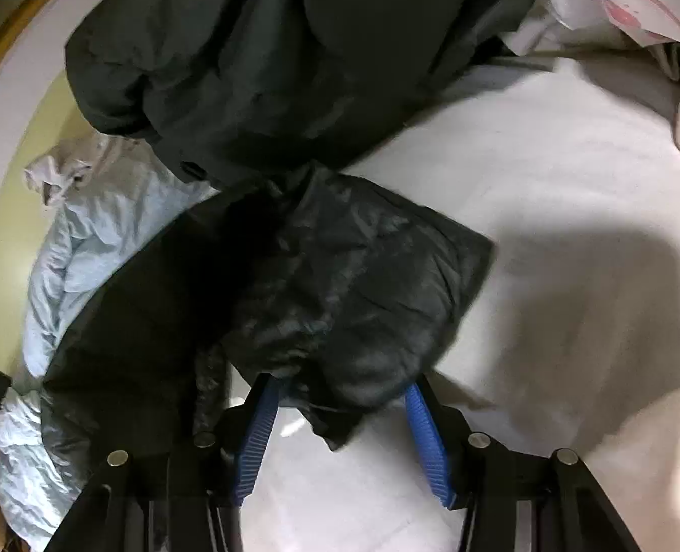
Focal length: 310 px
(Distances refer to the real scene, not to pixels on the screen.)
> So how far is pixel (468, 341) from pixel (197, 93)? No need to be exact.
Best guess: 18 centimetres.
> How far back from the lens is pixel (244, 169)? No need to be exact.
I'd estimate 19 centimetres.
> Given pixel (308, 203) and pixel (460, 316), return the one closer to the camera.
Should be pixel (460, 316).
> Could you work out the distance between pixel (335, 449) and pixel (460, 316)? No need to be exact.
Close to 8 centimetres.
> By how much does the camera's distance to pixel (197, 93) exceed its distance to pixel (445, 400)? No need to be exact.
My estimate is 3 centimetres.
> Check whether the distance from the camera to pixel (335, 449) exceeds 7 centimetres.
yes
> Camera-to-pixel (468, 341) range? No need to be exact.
It's roughly 11 centimetres from the lens.
